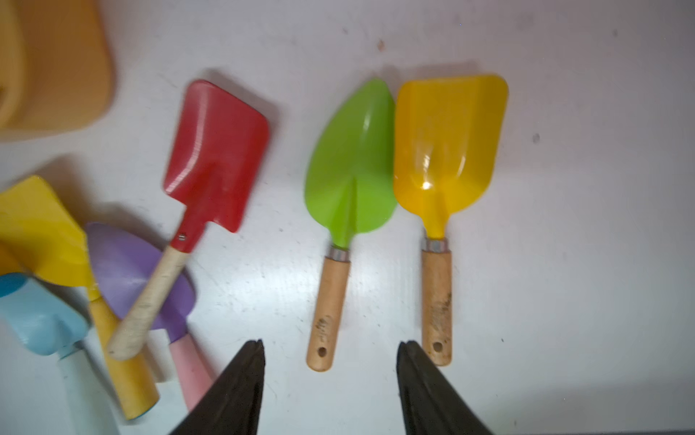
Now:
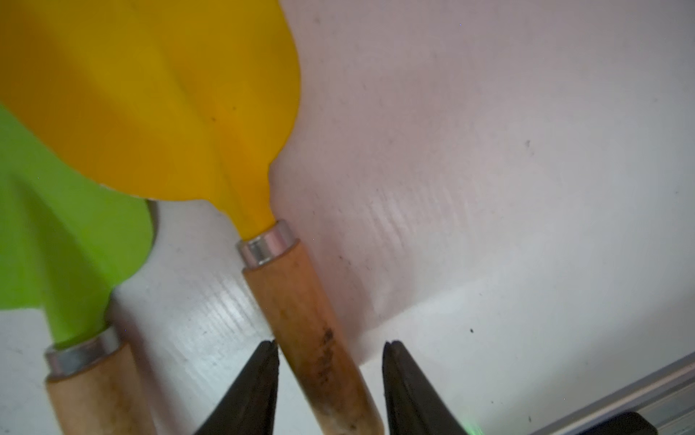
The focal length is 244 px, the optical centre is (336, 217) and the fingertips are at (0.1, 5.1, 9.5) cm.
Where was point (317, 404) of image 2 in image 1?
[432, 324]
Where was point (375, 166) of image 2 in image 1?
[489, 236]
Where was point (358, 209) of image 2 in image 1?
[471, 250]
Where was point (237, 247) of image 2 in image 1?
[422, 239]
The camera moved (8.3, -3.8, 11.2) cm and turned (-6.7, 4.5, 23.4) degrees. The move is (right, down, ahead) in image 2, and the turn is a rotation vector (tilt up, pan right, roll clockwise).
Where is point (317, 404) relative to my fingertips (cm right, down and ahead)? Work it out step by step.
Match in image 1: (432, 324)
Lens distortion: small
Without the rotation = (432, 324) rotated by (6.7, -4.5, -23.4) degrees = (435, 250)
Disparity in y = 250 − 404 = -154 px
Pixels from centre = 250 − 217 = 33 px
Depth = (focal length × move down − pixels from centre × move ahead) ÷ disparity = (244 × (-3.8) − 33 × 11.2) ÷ (-154) = (-927.2 − 369.6) ÷ (-154) = -1296.8 ÷ (-154) = 8.4 cm
Right of the camera ≈ -0.6 cm
Down from the camera ≈ 6.0 cm
Offset = (right, down, depth) − fingertips = (-0.6, 6.0, 8.4) − (0.1, 5.1, 9.5) = (-0.7, 0.9, -1.1) cm
Between the fingers? yes
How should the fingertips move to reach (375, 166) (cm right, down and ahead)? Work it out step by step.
Match in image 1: (489, 236)
Lens distortion: small
Without the rotation = (489, 236) rotated by (6.7, -4.5, -23.4) degrees = (455, 151)
Disparity in x = 455 − 375 = 80 px
Pixels from centre = 455 − 336 = 119 px
Depth = (focal length × move right − pixels from centre × move ahead) ÷ disparity = (244 × 8.3 − 119 × 11.2) ÷ 80 = (2025.2 − 1332.8) ÷ 80 = 692.4 ÷ 80 = 8.7 cm
Right of the camera = (x − centre x) × depth ÷ focal length = (375 − 336) × 8.7 ÷ 244 = 1.4 cm
Down from the camera = (y − centre y) × depth ÷ focal length = (166 − 217) × 8.7 ÷ 244 = -1.8 cm
Offset = (right, down, depth) − fingertips = (1.4, -1.8, 8.7) − (0.1, 5.1, 9.5) = (1.3, -6.9, -0.8) cm
Between the fingers? no
